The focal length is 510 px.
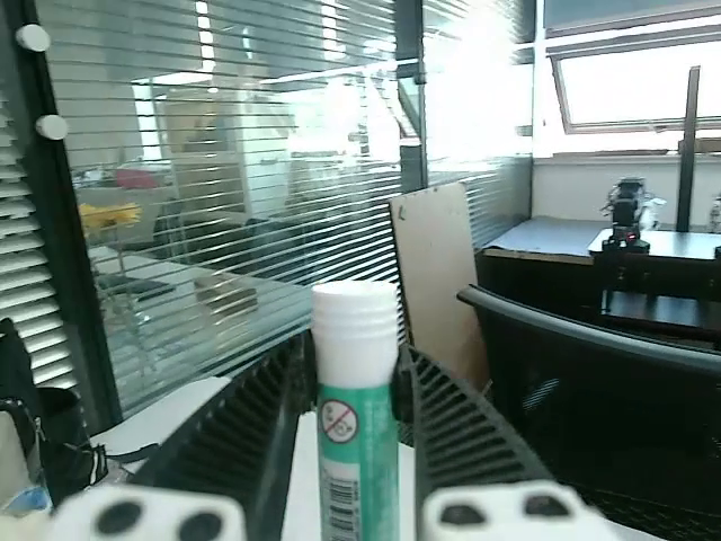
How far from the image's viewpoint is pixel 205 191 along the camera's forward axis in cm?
86.2

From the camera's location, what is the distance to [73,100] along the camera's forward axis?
668mm

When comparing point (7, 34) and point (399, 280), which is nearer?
point (7, 34)

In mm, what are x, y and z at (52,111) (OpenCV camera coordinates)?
(-401, -200, 637)

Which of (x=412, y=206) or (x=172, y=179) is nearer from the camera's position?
(x=172, y=179)

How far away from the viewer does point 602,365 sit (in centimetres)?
58.3

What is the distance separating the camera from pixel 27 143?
634 millimetres

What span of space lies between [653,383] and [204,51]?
0.776 m

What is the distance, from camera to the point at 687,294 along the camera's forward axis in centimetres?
128.1

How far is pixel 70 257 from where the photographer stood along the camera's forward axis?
0.688 m

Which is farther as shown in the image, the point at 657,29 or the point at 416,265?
the point at 657,29

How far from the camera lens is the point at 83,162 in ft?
2.292

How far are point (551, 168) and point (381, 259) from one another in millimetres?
1067

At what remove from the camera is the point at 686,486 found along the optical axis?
2.052 feet

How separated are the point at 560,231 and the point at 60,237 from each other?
161.3 centimetres

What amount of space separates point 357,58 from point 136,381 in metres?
0.773

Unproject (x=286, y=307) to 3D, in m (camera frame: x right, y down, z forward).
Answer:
(-0.179, 0.076, 1.064)
